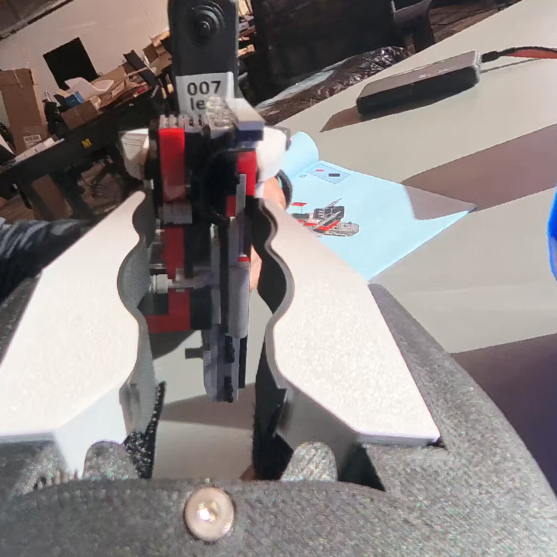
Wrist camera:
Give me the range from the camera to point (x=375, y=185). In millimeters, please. 372 mm
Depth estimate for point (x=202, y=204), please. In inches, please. 5.1 in
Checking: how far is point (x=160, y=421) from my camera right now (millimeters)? 251 mm
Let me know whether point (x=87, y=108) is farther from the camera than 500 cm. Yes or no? No
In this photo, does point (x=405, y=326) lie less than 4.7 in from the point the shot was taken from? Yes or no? Yes
